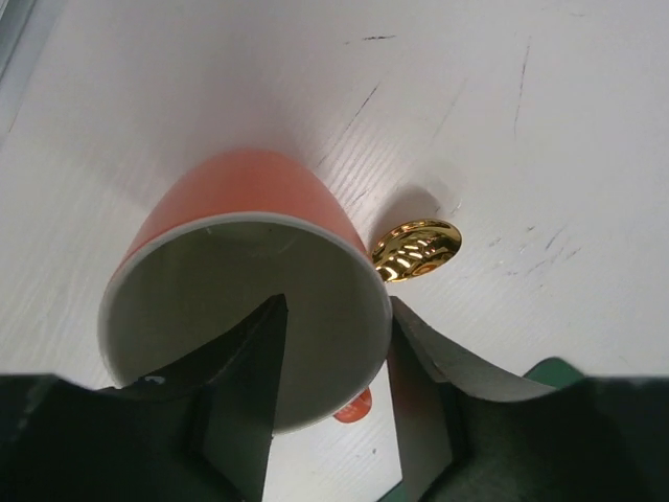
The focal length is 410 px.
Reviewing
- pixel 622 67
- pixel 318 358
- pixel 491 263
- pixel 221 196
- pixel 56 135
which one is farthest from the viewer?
pixel 491 263

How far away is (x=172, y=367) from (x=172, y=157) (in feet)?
0.43

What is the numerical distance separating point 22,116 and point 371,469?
329mm

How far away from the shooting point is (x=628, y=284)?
0.905 ft

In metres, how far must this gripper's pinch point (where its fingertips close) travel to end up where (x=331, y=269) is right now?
0.03

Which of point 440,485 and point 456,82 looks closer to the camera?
point 440,485

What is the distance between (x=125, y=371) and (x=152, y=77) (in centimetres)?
12.3

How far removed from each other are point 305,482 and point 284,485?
0.02m

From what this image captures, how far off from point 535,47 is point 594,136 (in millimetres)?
63

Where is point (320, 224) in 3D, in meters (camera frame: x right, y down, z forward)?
(-0.003, -0.010, 0.105)

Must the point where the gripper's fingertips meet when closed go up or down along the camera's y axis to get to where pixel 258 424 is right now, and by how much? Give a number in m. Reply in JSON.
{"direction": "down", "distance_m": 0.021}

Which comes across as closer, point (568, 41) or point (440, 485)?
point (440, 485)

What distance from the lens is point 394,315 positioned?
0.12 metres

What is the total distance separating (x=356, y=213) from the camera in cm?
21.7

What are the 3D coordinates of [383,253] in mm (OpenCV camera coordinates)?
(28, -5, 216)

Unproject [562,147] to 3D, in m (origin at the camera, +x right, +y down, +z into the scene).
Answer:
(0.125, -0.062, 0.215)

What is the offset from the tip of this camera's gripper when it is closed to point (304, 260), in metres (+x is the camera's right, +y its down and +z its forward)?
(-0.011, -0.018, 0.045)

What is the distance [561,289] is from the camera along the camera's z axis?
0.877 feet

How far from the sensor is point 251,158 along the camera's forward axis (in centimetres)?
17.5

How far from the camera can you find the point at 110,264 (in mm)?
211

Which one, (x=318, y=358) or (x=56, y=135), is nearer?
(x=318, y=358)

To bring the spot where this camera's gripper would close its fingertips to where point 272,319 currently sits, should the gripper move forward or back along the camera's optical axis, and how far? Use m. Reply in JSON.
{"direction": "back", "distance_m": 0.029}

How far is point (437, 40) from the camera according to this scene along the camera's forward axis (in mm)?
179

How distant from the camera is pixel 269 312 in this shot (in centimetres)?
12.4

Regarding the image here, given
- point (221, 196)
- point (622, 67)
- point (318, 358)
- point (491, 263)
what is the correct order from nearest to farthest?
point (221, 196)
point (318, 358)
point (622, 67)
point (491, 263)

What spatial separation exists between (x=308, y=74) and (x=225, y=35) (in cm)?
3.8

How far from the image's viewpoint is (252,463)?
0.300ft
